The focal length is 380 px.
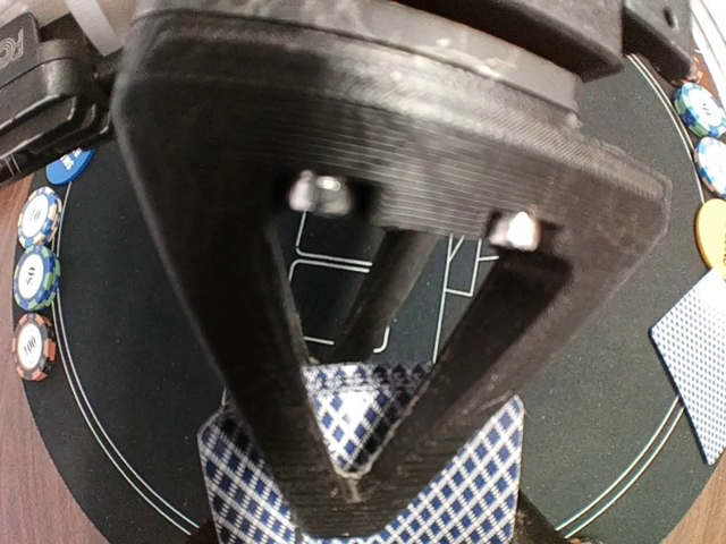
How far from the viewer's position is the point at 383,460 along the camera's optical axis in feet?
0.191

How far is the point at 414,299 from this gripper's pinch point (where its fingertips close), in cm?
8.1

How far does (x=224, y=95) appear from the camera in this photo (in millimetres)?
26

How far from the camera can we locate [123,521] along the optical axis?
142 millimetres

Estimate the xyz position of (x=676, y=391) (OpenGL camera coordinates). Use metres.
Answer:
(0.146, -0.052, -0.139)

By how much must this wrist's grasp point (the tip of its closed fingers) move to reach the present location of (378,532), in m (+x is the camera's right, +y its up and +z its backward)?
(0.000, 0.008, 0.033)

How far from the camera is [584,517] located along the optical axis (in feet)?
0.430

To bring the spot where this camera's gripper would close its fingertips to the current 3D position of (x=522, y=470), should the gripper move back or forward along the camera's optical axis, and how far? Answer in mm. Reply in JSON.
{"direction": "forward", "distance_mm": 46}

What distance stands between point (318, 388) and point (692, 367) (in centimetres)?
18.4

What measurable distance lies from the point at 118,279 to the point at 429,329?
0.158 metres

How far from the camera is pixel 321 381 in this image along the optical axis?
0.210 ft

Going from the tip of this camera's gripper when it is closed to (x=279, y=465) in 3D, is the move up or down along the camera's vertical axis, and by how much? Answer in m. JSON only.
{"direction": "up", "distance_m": 0.026}

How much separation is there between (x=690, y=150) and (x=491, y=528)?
0.233m

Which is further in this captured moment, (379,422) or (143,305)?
(143,305)

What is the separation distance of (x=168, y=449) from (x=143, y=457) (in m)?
0.017

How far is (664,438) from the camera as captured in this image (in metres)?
0.135

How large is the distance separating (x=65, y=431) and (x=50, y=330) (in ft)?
0.190

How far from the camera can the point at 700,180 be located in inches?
6.29

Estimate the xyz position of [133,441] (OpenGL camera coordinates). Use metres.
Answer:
(-0.117, -0.077, -0.151)

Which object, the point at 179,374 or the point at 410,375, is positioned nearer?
the point at 410,375

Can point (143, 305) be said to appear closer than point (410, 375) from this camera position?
No

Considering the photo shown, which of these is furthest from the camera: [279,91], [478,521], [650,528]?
[650,528]

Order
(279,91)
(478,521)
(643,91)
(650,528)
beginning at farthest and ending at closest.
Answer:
(643,91), (650,528), (478,521), (279,91)

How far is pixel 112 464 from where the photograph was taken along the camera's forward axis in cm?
14.9

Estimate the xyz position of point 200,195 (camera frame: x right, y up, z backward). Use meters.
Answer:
(-0.015, 0.008, -0.030)

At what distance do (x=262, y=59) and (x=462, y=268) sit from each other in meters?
0.141

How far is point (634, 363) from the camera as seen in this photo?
0.472ft
